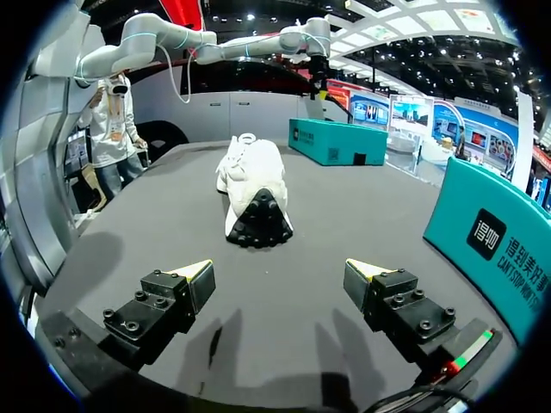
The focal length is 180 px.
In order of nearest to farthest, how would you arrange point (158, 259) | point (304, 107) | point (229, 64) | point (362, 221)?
point (158, 259)
point (362, 221)
point (229, 64)
point (304, 107)

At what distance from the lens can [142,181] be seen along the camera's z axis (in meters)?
0.428

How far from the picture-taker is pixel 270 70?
2.286m

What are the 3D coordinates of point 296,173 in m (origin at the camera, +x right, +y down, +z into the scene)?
(0.047, -0.068, 0.500)

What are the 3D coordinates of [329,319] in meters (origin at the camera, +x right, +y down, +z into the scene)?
(0.045, 0.111, 0.135)

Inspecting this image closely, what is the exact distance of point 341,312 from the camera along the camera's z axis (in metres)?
0.141

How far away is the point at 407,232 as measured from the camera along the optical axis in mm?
253

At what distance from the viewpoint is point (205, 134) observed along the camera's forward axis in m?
2.450

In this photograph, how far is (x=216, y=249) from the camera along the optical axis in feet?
0.718

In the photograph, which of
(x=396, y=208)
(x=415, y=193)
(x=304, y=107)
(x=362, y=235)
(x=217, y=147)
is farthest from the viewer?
(x=304, y=107)

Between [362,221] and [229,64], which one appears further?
[229,64]

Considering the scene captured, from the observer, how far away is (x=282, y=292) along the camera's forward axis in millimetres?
165

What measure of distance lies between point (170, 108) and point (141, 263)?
2.756 m

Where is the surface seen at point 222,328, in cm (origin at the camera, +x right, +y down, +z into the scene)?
(-5.0, 11.4, 12.4)

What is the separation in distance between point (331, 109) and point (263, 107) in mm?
1195

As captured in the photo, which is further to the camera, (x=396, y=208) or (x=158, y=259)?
(x=396, y=208)

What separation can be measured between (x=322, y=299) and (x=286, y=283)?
42 mm

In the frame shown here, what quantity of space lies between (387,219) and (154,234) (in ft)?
1.299

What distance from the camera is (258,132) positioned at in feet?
8.767

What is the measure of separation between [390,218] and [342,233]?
12.0 centimetres

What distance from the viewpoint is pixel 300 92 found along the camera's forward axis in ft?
8.375

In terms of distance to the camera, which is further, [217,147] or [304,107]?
[304,107]

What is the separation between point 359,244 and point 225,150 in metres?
0.702
